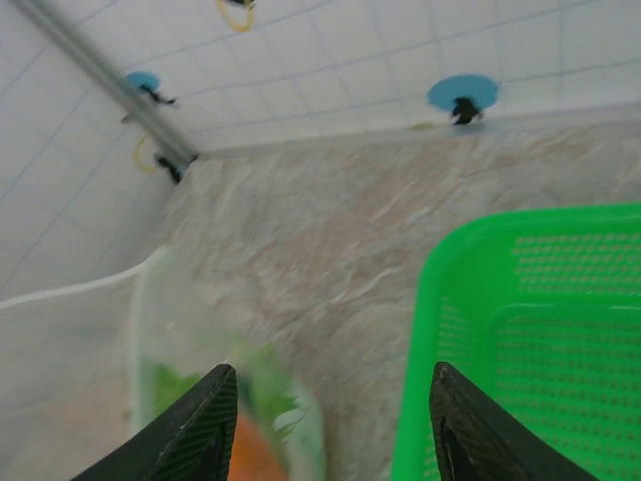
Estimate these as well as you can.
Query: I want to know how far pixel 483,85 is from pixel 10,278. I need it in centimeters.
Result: 72.9 cm
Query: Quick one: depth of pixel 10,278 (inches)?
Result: 23.3 in
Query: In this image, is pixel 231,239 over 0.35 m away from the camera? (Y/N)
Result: Y
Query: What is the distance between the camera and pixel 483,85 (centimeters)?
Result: 48.1 cm
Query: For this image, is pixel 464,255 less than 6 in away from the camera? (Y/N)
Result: N
